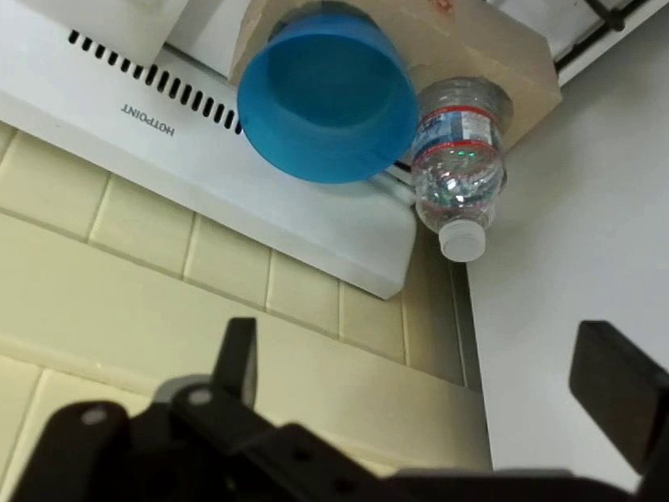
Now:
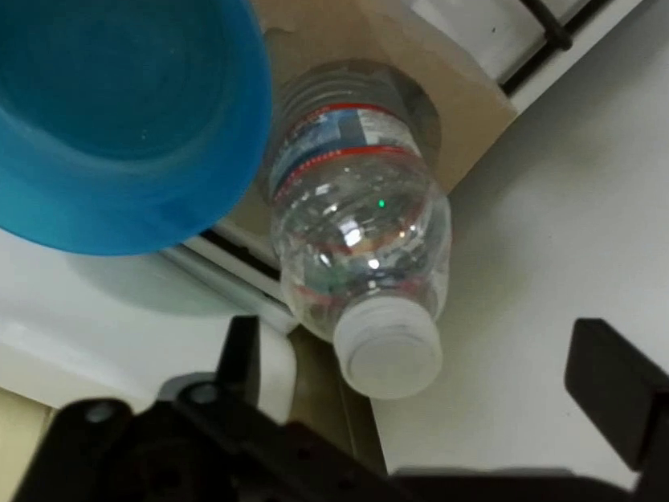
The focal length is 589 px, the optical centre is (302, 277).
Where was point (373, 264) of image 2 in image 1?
[459, 198]
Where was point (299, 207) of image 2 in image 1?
[426, 172]
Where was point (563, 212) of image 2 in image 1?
[613, 135]
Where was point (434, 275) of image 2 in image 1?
[490, 206]
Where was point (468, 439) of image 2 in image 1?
[523, 283]
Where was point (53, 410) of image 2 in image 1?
[273, 251]
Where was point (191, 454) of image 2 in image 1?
on the gripper
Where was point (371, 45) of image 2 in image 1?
[473, 69]
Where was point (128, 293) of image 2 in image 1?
[313, 182]
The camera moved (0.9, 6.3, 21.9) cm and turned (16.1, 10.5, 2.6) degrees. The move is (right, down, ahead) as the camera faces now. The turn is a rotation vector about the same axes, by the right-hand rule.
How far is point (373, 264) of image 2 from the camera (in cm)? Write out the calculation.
Same point in image 1: (459, 198)
Lens distortion: small
Without the rotation = (459, 198) rotated by (-16.1, -10.5, -2.6) degrees = (347, 360)
Disparity in y = 360 - 264 = 96 px
Pixels from centre = 360 - 277 = 83 px
Depth = (focal length * move down - pixels from centre * move ahead) / disparity = (589 * 6.3 - 83 * 21.9) / 96 = (3710.7 - 1817.7) / 96 = 1893 / 96 = 19.7 cm
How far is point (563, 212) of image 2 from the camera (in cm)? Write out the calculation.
Same point in image 1: (613, 135)
Lens distortion: small
Without the rotation = (613, 135) rotated by (-16.1, -10.5, -2.6) degrees = (477, 297)
Disparity in x = 477 - 563 = -86 px
Pixels from centre = 477 - 302 = 175 px
Depth = (focal length * move right - pixels from centre * move ahead) / disparity = (589 * 0.9 - 175 * 21.9) / (-86) = (530.1 - 3832.5) / (-86) = -3302.4 / (-86) = 38.4 cm
